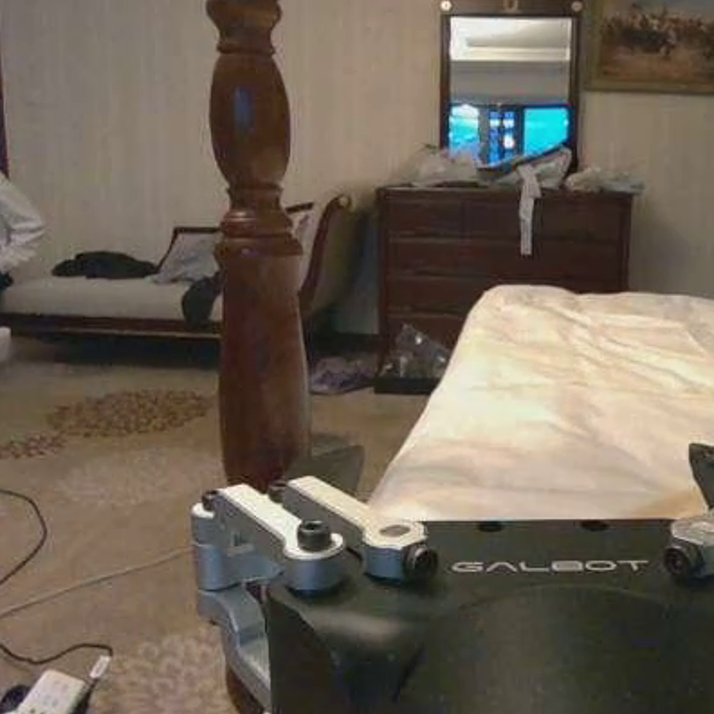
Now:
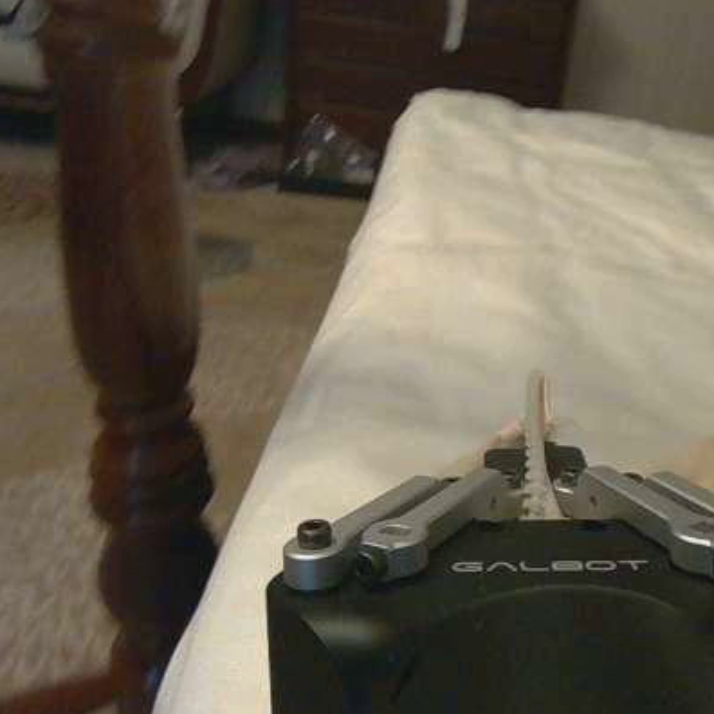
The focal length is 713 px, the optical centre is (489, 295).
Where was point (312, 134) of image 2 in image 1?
[403, 341]
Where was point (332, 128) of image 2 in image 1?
[420, 335]
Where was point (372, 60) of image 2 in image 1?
[453, 272]
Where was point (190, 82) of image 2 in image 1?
[299, 303]
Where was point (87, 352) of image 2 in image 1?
[235, 463]
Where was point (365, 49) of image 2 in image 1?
[446, 263]
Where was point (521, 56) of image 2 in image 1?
[585, 256]
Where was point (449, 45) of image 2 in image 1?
[524, 252]
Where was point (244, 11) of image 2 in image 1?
[344, 242]
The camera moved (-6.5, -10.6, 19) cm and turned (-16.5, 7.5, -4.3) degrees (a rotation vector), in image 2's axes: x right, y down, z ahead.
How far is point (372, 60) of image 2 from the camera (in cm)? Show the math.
Match in image 1: (453, 272)
Lens distortion: small
Without the rotation = (453, 272) rotated by (16.5, -7.5, 4.3) degrees = (363, 50)
Disparity in y = 50 - 60 = -10 px
Pixels from centre = 50 - 295 = -245 px
Depth = (focal length * move down - pixels from centre * move ahead) / disparity = (713 * (-10.6) - (-245) * 19) / (-10) = (-7557.8 - (-4655)) / (-10) = -2902.8 / (-10) = 290.3 cm
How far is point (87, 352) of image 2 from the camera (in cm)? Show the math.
Match in image 1: (235, 463)
Lens distortion: small
Without the rotation = (235, 463) rotated by (16.5, -7.5, 4.3) degrees = (126, 234)
Disparity in y = 234 - 352 = -118 px
Pixels from centre = 234 - 295 = -61 px
Depth = (focal length * move down - pixels from centre * move ahead) / disparity = (713 * (-10.6) - (-61) * 19) / (-118) = (-7557.8 - (-1159)) / (-118) = -6398.8 / (-118) = 54.2 cm
